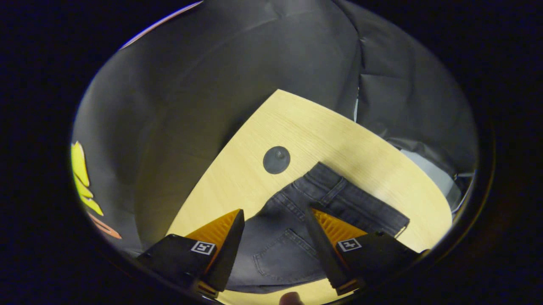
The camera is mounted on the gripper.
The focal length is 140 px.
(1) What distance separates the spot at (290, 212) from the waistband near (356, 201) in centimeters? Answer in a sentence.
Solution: That's roughly 11 cm.
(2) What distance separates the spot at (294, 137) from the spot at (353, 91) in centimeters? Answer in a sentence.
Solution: That's roughly 48 cm.
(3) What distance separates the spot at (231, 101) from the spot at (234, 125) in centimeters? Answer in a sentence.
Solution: That's roughly 8 cm.
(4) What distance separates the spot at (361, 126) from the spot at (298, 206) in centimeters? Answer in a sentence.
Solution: That's roughly 19 cm.
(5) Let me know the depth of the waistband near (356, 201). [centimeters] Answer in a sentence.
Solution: Its depth is about 16 cm.
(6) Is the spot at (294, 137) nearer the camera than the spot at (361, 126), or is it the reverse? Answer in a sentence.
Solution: It's the spot at (361, 126).
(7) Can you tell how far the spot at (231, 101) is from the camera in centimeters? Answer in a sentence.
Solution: The depth is 28 cm.
